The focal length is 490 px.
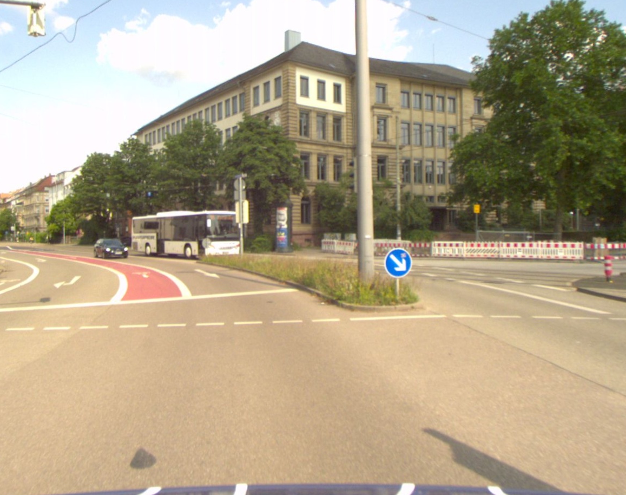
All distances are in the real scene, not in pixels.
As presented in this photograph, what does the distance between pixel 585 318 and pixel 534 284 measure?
7.06 m

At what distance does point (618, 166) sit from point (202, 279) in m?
35.3

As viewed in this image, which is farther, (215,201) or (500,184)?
(215,201)

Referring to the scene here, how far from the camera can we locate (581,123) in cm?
3960

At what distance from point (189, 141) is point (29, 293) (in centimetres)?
4031

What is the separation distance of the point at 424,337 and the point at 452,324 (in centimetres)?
134

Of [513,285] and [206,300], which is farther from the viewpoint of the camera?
[513,285]

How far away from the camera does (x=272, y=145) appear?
4268 centimetres

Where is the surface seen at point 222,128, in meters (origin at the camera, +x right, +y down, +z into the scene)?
(-11.79, -15.00, 60.94)

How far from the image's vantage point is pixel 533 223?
64.6 meters

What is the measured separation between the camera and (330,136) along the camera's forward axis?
5467 centimetres

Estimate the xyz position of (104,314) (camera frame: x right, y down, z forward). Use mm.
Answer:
(-4881, 1549, 10825)

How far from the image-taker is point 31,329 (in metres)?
9.13

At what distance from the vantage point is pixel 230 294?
13939 mm

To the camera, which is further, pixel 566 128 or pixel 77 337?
pixel 566 128

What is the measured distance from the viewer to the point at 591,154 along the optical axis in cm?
3989

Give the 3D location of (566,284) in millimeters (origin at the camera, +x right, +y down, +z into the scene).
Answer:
(8351, 1219, 18172)

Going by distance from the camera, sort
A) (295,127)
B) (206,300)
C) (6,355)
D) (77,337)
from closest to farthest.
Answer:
1. (6,355)
2. (77,337)
3. (206,300)
4. (295,127)

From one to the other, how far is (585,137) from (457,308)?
113 ft

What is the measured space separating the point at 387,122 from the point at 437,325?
50.5 metres

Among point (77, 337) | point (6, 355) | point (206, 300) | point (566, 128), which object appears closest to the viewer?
point (6, 355)

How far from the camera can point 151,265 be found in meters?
27.8

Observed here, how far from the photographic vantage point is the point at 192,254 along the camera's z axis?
3165cm
